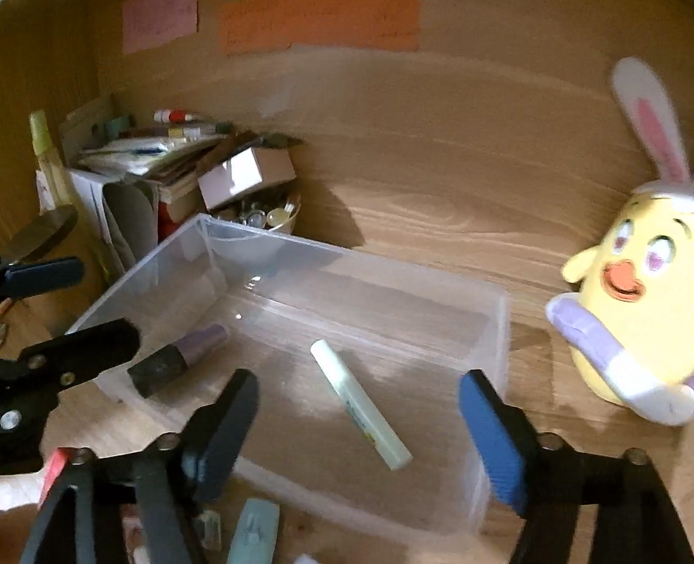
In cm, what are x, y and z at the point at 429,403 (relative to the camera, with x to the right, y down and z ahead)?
(5.5, 8.2, 20.7)

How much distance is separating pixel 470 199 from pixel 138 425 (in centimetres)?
32.9

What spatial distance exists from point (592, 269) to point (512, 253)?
3.60 inches

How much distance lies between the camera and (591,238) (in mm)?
242

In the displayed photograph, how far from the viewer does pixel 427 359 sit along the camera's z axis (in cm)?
23.4

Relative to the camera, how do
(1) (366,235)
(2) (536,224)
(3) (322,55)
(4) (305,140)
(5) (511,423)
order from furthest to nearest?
1. (1) (366,235)
2. (4) (305,140)
3. (2) (536,224)
4. (3) (322,55)
5. (5) (511,423)

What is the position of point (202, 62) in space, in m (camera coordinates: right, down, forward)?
(-0.152, -0.230, 0.262)

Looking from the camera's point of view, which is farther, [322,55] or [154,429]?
[322,55]

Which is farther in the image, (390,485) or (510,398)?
(510,398)

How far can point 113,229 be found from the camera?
0.23 m

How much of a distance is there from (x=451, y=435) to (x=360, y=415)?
0.06 m

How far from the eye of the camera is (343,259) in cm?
22.4

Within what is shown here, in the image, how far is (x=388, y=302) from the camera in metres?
0.23

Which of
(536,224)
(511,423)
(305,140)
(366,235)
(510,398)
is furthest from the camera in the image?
(366,235)

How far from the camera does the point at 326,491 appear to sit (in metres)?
0.16

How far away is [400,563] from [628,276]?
22.3 cm

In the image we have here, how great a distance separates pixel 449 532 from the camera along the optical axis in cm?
13.9

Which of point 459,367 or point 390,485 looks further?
point 459,367

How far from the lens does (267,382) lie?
221 millimetres

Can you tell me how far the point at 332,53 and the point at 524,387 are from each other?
1.036ft

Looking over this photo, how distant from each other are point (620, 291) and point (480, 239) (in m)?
0.15

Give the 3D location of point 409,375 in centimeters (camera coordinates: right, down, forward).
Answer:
(4.4, 6.6, 22.3)

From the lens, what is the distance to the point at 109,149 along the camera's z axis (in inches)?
10.00
